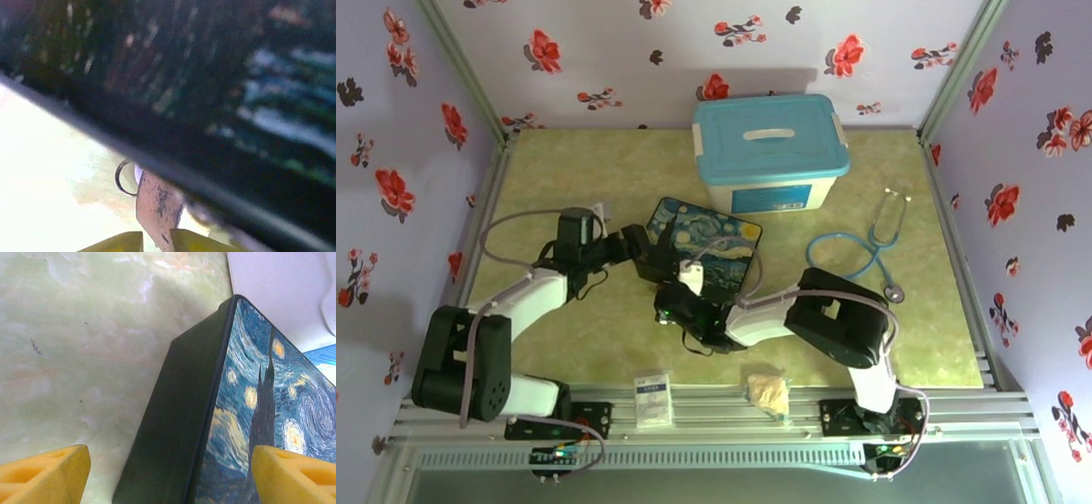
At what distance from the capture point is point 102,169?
0.140m

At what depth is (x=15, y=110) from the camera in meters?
0.181

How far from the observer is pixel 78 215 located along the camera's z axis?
0.141m

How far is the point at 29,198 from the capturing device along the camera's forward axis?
0.159m

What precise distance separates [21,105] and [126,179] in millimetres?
83

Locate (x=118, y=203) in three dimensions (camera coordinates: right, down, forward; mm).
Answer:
(-19, 29, 132)

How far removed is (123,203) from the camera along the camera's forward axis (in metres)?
0.131

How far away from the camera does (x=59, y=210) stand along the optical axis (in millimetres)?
147

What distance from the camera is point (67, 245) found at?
14.0 cm

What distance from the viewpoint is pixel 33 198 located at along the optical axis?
0.516 feet

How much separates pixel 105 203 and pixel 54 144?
42 mm

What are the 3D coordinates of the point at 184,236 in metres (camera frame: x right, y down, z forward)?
(0.004, 0.027, 0.085)

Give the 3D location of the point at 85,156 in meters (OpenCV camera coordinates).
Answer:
(-0.035, 0.013, 0.147)

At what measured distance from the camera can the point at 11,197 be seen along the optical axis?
0.166m
